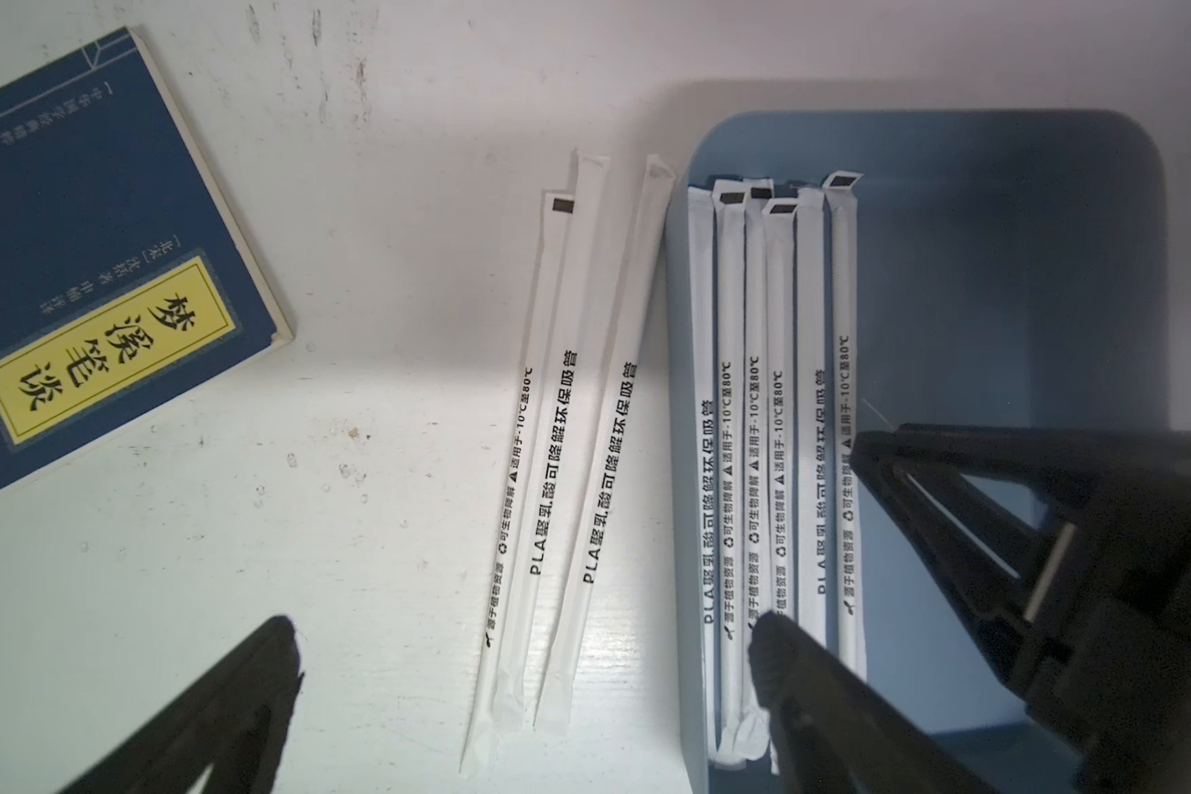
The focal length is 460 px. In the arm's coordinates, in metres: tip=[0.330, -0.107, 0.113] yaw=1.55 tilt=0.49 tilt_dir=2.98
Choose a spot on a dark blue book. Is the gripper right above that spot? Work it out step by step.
Dark blue book: pixel (68, 260)
Where the gripper would land: (519, 508)
Error right in the picture ≈ -0.175 m
Error up in the picture ≈ 0.095 m
Picture right, in the arm's axes = (cos(yaw), sin(yaw)) = (cos(1.55), sin(1.55)) = (0.021, 1.000)
Picture up, in the arm's axes = (-sin(yaw), cos(yaw)) = (-1.000, 0.021)
Move = error right * picture right + error up * picture up = -0.175 * (0.021, 1.000) + 0.095 * (-1.000, 0.021) = (-0.099, -0.173) m
Goal = tip + move = (0.330, -0.107) + (-0.099, -0.173) = (0.231, -0.280) m
Length of the move = sqrt((-0.099)^2 + (-0.173)^2) = 0.199 m
Lined up (within 0.02 m)? 0.199 >= 0.02, so no
